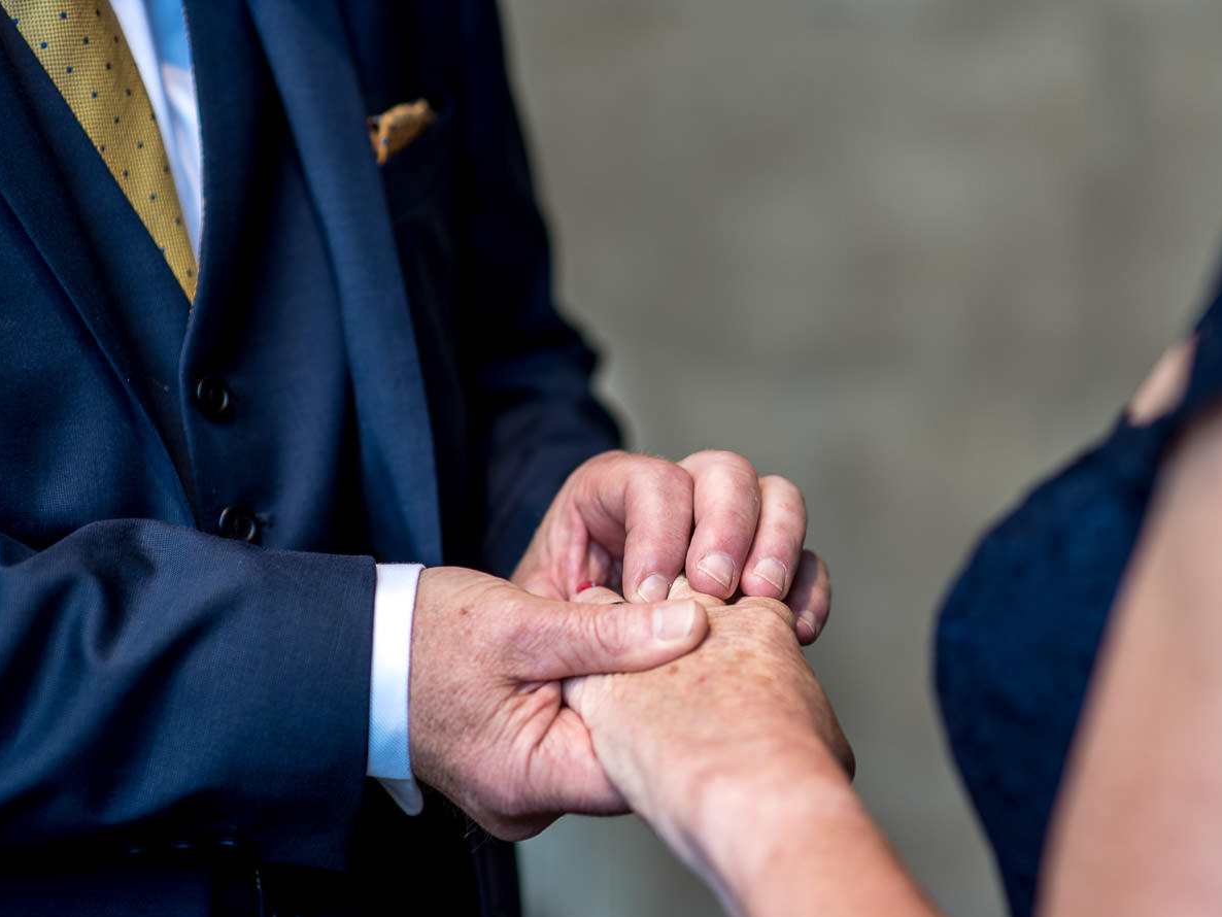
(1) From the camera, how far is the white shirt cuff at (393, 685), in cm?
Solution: 51.9 cm.
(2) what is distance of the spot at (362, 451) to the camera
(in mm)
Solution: 600 mm.
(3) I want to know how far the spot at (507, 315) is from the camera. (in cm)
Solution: 73.9 cm.
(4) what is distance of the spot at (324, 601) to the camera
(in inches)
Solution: 20.2 in.
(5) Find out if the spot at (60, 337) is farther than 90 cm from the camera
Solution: No.
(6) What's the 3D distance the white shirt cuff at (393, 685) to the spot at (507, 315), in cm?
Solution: 27.0 cm.
